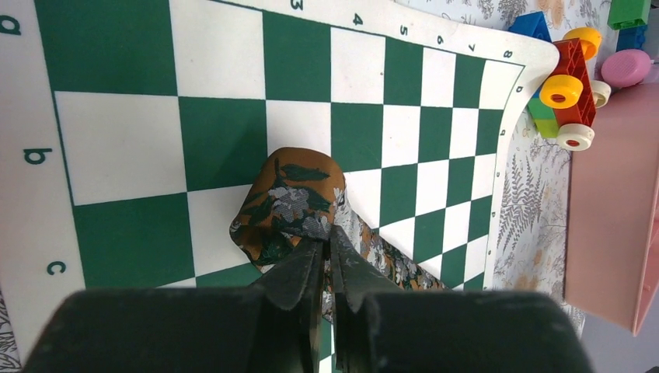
[request] Please check if the fingers are aligned to the green-and-white chessboard @ <175, 85> within 5 cm. Write 1 for yes and 0 for no.
[reply] 0
[request] Let me know the depth of the green-and-white chessboard @ <175, 85>. Tell me briefly.
[reply] Approximately 12.5 cm.
